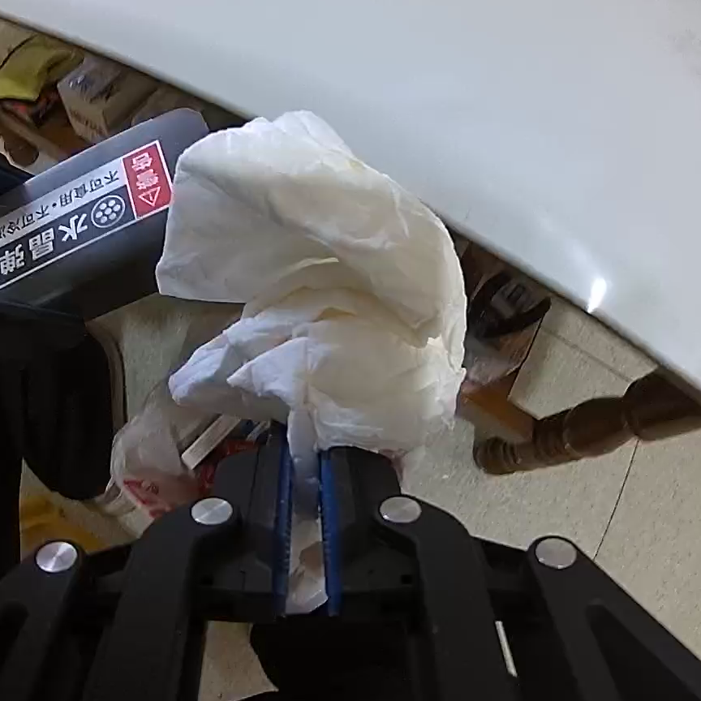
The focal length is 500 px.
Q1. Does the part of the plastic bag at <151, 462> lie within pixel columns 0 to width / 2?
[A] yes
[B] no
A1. A

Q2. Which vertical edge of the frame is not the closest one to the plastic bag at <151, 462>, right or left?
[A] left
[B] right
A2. B

